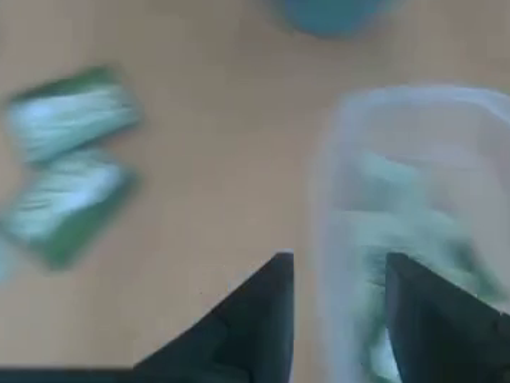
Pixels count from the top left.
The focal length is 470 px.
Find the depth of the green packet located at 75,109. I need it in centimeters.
Depth: 21.5 cm.
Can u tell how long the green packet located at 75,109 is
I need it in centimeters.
5.4 cm end to end.
